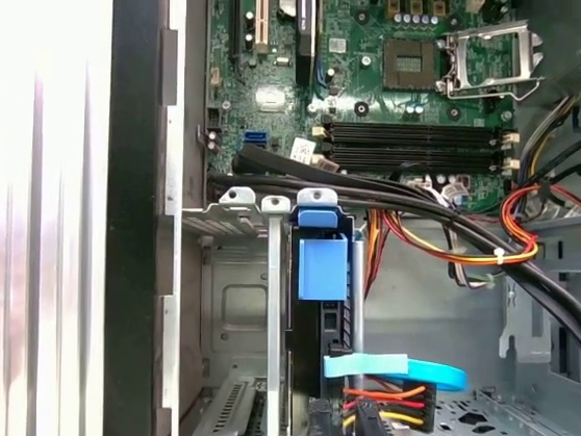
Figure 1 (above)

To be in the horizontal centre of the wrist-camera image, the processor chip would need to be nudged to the left.
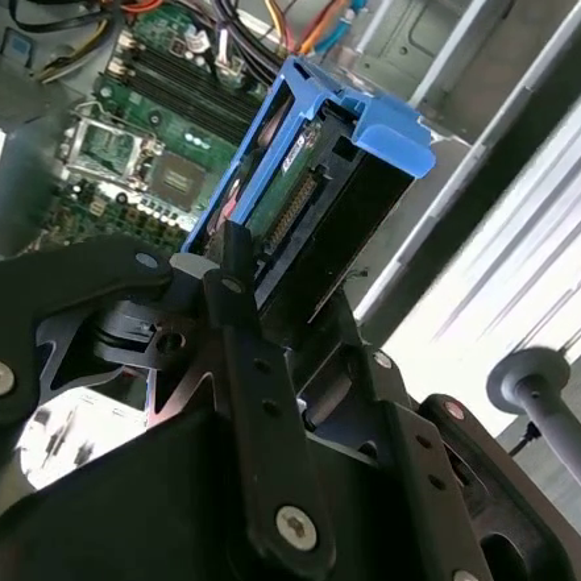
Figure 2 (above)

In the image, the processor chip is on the left.
